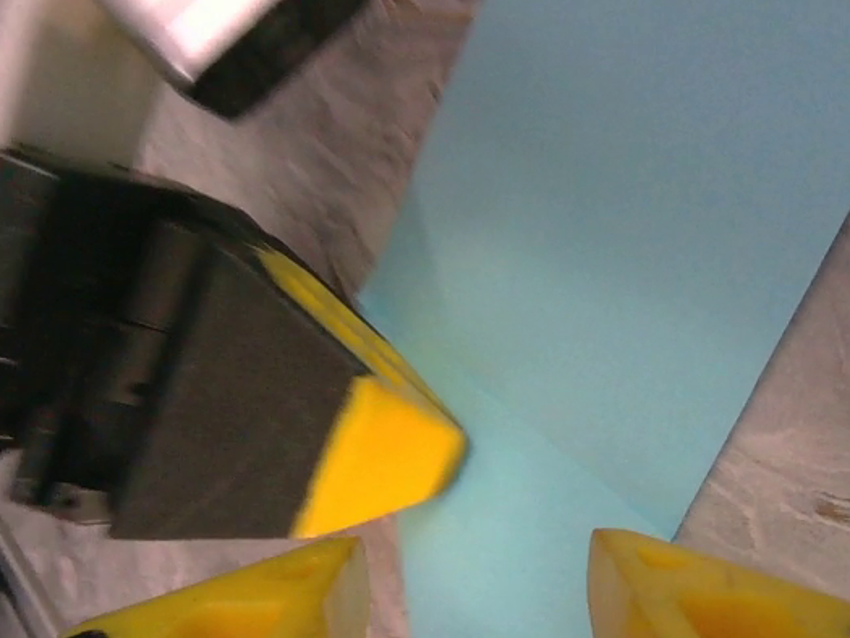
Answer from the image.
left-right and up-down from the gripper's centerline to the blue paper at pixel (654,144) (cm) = 3.7 right, then 5.0 up
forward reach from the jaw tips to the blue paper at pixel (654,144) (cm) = 6.4
